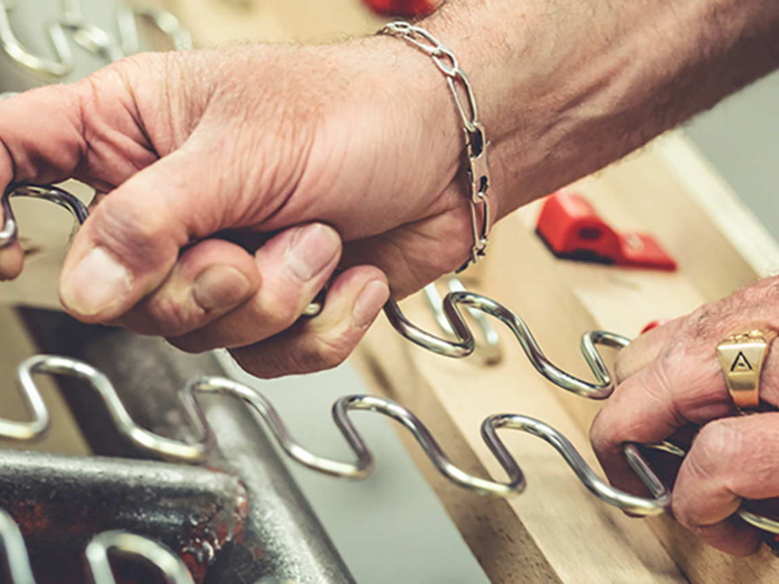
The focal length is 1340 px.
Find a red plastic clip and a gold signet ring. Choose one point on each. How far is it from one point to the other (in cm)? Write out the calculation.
Red plastic clip: pixel (595, 237), depth ≈ 43.9 cm
Gold signet ring: pixel (743, 366), depth ≈ 34.5 cm
Offset in the image plane ≈ 3.9 cm
Depth offset = 43.9 - 34.5 = 9.4 cm
Straight-line distance = √(offset in the image plane² + depth offset²) = √(3.9² + 9.4²) = 10.2 cm
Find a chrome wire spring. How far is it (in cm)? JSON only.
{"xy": [248, 398], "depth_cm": 36.0}
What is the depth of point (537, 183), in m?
0.436
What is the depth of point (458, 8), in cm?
41.4
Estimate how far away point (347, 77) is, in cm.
36.6
